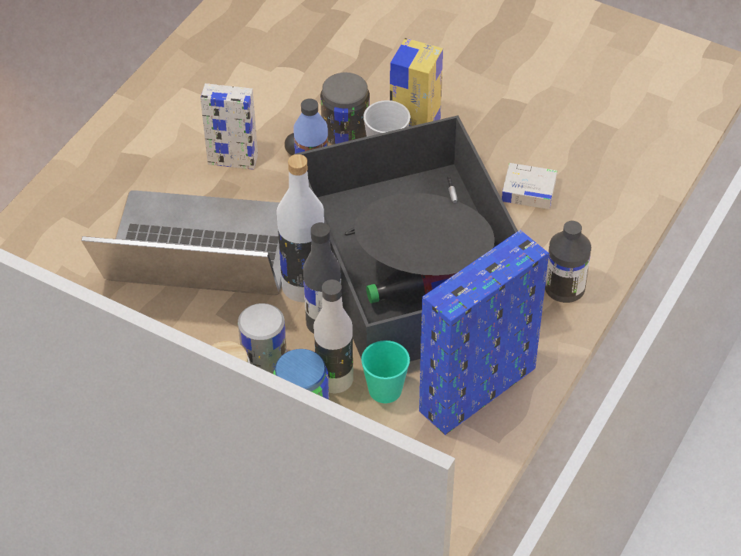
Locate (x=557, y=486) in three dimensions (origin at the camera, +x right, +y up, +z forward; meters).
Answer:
(0.272, -0.304, 2.431)

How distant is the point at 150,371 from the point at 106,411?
0.19m

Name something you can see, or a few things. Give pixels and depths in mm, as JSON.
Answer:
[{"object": "plate", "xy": [423, 233], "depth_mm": 2784}, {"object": "bottle", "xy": [296, 227], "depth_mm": 2670}]

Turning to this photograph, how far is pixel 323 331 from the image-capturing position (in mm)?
2581

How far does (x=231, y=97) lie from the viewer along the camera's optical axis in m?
2.89

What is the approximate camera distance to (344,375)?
2663 millimetres

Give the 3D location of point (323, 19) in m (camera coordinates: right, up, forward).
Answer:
(-0.091, 0.506, 3.273)

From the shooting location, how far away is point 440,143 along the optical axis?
2.96 m

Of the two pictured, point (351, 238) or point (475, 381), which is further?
point (351, 238)

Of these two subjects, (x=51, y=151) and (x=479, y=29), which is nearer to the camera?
(x=479, y=29)

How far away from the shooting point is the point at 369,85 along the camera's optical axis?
3153 mm

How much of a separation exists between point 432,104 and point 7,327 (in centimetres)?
89.1

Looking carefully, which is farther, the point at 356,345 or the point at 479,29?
the point at 479,29

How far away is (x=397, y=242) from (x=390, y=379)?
263 millimetres

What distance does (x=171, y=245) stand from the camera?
265.3 centimetres

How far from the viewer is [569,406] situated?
3.46 metres

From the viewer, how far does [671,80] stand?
315.8 centimetres
